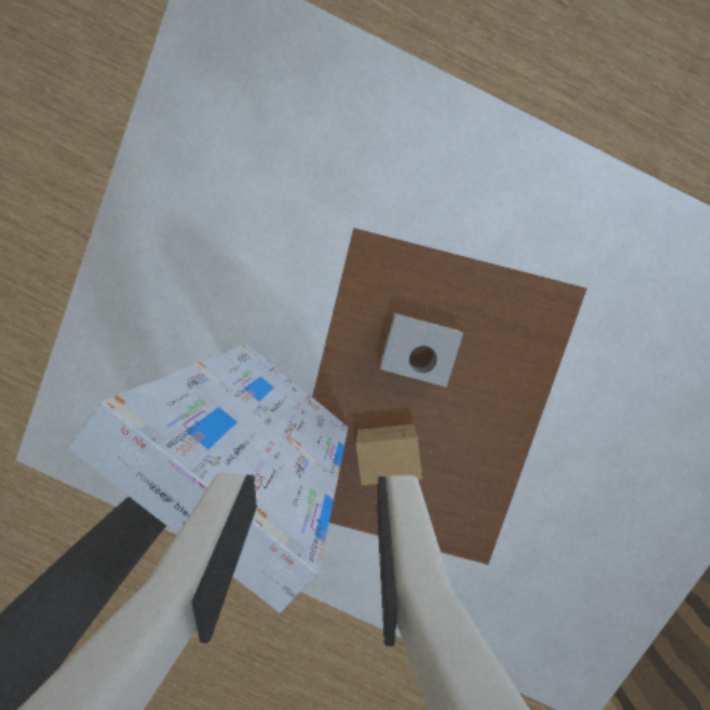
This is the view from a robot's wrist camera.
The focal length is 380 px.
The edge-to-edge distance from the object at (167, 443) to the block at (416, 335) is 8.4 centimeters.
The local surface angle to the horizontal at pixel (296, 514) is 90 deg.
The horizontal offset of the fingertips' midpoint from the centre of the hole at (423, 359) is 7.0 centimeters.
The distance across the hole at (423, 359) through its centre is 3.0 centimeters.
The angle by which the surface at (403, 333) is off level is 0 deg.
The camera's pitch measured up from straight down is 10 deg.
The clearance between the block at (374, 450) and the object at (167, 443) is 1.2 centimeters.
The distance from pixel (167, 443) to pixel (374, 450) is 24.2 centimeters.
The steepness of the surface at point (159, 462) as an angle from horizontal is 0 deg.
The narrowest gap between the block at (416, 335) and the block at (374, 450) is 6.0 centimeters.
